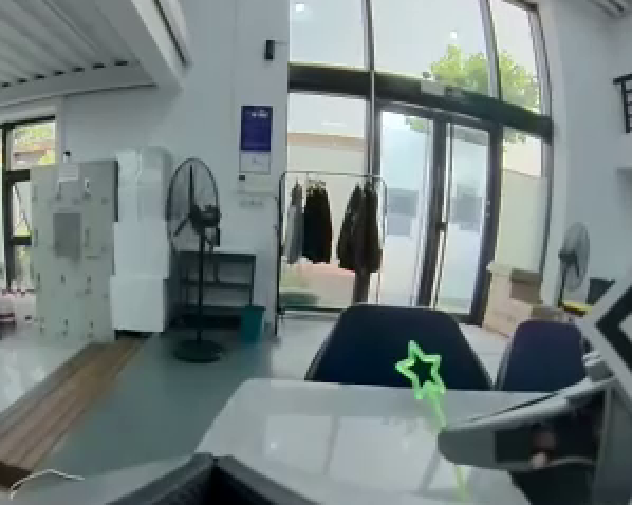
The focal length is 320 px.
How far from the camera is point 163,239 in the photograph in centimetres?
248.2

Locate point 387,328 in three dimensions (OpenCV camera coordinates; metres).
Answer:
(0.174, 0.175, 0.762)

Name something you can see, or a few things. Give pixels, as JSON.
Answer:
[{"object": "star", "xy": [419, 372]}]

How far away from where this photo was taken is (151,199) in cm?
254.8

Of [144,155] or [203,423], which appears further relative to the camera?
[144,155]

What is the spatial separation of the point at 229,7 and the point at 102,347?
363.4 cm

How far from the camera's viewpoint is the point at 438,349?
75.1cm

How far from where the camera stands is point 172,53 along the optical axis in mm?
2426

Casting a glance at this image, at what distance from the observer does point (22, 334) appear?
7.566 ft

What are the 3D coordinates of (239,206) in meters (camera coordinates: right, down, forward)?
(-0.726, -0.469, 3.085)

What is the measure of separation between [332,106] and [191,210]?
2192mm

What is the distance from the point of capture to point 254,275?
124.61 inches

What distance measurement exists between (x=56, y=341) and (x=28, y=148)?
237.8cm

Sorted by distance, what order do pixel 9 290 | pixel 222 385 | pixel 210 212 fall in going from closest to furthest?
pixel 222 385
pixel 210 212
pixel 9 290

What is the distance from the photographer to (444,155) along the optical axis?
3815mm

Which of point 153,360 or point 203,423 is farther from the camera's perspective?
point 153,360

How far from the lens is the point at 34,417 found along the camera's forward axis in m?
1.162

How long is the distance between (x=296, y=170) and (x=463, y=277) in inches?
94.28
